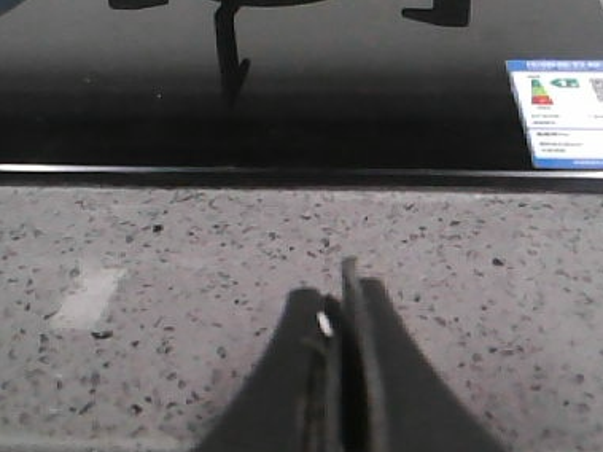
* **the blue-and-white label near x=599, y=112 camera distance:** 9.8 inches
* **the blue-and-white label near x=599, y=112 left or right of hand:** right
